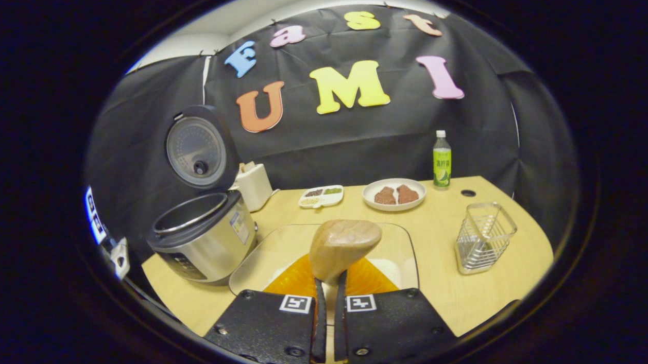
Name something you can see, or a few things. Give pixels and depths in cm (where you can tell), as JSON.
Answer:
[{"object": "wooden spoon", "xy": [344, 246]}, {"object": "rice tray", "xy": [401, 254], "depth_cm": 26.6}]

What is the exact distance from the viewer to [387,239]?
32.3 cm

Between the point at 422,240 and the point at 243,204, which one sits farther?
the point at 243,204

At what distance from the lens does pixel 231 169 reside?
335mm

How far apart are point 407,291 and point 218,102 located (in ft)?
4.164

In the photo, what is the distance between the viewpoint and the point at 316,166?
84.5 cm

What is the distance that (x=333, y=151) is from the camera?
79.9 cm

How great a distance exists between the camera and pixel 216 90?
2.602 ft

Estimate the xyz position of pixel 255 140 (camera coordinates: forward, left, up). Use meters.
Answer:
(0.864, 0.388, 0.270)

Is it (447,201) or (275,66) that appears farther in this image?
(275,66)

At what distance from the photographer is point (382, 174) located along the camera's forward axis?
2.498ft

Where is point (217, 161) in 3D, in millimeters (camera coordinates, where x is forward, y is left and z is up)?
(332, 251, 56)

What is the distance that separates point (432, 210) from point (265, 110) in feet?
3.039

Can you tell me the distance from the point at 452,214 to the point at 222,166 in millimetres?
586

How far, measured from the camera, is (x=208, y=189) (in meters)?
0.359

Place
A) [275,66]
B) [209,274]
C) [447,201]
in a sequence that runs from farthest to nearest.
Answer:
[275,66], [447,201], [209,274]

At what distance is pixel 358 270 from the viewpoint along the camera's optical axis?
9.9 centimetres

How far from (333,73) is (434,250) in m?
0.890
